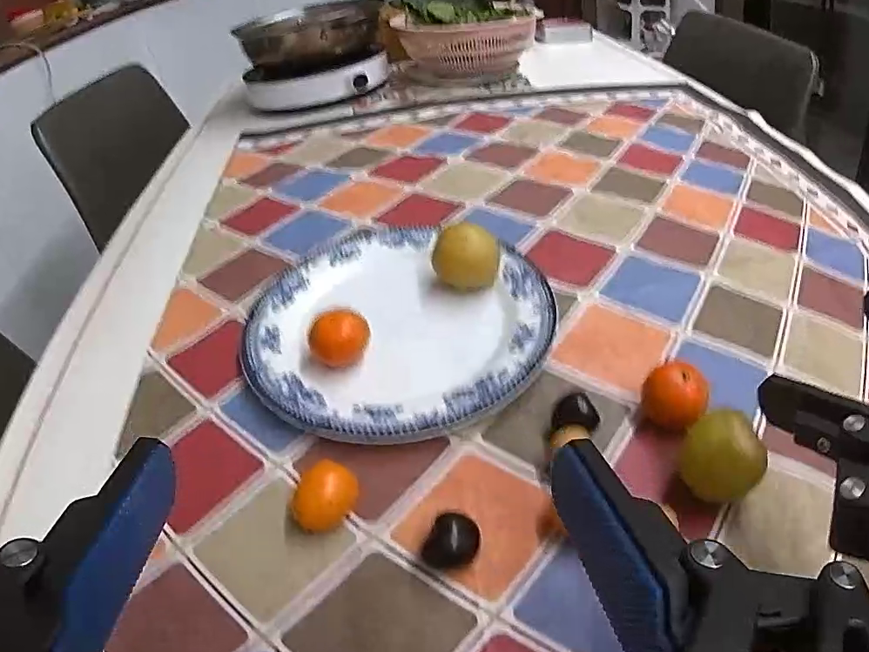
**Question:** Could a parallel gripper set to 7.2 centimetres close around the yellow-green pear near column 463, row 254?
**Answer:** Yep.

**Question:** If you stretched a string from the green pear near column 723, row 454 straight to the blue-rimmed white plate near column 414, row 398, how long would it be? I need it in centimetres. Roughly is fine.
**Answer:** Best guess: 18 centimetres.

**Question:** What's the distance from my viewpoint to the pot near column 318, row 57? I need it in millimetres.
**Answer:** 776 millimetres, roughly.

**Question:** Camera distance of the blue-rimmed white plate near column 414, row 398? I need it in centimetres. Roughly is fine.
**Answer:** The camera is 32 centimetres from the blue-rimmed white plate near column 414, row 398.

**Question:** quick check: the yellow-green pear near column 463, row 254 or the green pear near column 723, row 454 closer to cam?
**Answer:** The green pear, it seems.

